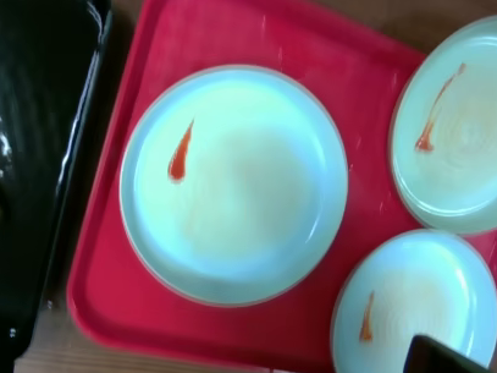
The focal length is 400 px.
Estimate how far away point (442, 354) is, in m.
0.082
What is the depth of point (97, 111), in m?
0.293
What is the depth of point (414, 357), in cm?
9.2
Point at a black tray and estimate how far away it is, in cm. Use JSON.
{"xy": [14, 44], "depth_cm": 27.2}
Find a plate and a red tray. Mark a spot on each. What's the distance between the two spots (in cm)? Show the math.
Plate: at (233, 204), depth ≈ 32.7 cm
Red tray: at (200, 31), depth ≈ 30.0 cm
Offset across the image ≈ 13.4 cm
Depth offset = 32.7 - 30.0 = 2.7 cm
Distance = √(offset across the image² + depth offset²) = √(13.4² + 2.7²) = 13.7 cm
